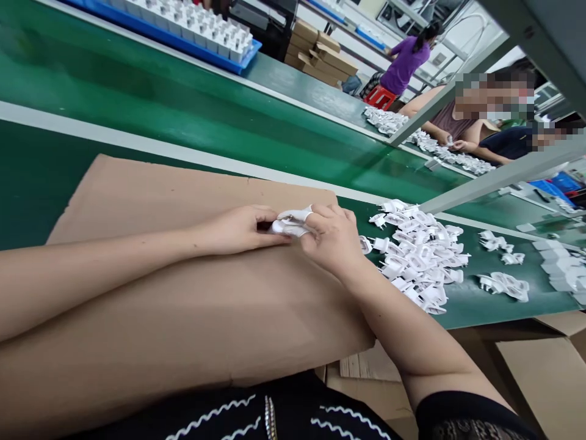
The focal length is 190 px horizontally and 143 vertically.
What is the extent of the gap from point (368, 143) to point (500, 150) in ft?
5.45

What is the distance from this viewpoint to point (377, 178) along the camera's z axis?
21.70 inches

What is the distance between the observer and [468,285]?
0.40m

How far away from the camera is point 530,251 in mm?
689

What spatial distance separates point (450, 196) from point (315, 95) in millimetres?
686

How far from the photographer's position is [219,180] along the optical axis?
1.121 feet

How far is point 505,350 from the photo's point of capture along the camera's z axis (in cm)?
45.8

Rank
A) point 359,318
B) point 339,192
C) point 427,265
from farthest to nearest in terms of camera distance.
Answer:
point 339,192
point 427,265
point 359,318

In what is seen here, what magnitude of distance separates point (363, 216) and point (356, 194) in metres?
0.08

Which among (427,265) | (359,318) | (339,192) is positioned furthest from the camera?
(339,192)

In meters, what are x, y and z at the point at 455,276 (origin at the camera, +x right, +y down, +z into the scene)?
(0.369, 0.170, 0.383)

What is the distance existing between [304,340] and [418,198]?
1.975ft

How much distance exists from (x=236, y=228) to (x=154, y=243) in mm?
76

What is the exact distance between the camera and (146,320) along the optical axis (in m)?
0.23

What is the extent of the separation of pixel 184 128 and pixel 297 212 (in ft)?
1.21

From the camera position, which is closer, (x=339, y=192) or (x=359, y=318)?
(x=359, y=318)

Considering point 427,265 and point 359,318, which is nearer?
point 359,318

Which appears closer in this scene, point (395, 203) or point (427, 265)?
point (427, 265)

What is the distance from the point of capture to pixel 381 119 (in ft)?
2.53

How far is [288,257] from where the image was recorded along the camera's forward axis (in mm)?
301

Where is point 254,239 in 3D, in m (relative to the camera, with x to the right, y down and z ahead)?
(-0.047, 0.034, 0.252)

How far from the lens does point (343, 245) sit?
0.22m

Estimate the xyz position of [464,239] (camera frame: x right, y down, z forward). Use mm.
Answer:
(553, 85, 544)
